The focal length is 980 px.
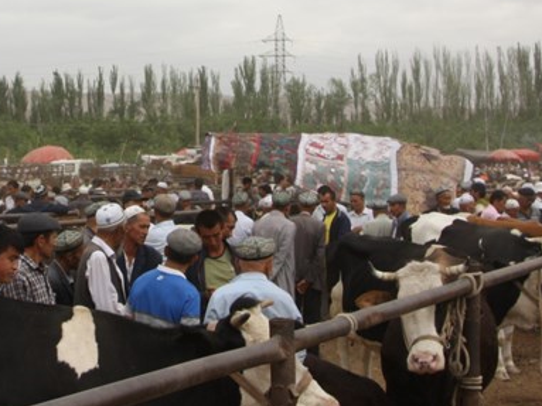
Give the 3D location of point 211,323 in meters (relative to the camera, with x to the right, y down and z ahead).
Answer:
(-0.34, 0.68, 5.60)

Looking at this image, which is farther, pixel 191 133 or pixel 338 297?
pixel 191 133

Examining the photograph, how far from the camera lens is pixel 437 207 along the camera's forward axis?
16946 mm

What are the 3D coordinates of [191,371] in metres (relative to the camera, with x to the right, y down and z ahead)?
(-0.25, 0.52, 3.09)

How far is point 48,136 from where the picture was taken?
6940 cm

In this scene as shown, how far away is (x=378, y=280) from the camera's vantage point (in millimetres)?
8581

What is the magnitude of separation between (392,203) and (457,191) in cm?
665

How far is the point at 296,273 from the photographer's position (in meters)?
12.0

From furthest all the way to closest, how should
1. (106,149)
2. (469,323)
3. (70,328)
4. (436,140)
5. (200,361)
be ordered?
(436,140)
(106,149)
(469,323)
(70,328)
(200,361)

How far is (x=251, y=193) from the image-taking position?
61.4 ft

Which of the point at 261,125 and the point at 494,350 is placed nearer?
the point at 494,350

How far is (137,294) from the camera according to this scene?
20.4 ft

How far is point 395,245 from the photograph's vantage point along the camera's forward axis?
33.6 ft

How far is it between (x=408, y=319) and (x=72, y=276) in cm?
257

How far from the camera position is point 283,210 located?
12578 millimetres

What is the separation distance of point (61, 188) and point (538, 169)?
96.6 ft

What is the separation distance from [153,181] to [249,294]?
1608cm

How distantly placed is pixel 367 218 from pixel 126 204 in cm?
543

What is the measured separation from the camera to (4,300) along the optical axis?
4.68 m

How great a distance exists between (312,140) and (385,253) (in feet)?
65.5

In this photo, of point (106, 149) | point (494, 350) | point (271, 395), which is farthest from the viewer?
point (106, 149)

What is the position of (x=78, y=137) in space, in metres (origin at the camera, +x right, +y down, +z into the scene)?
(-13.97, -4.70, 69.98)
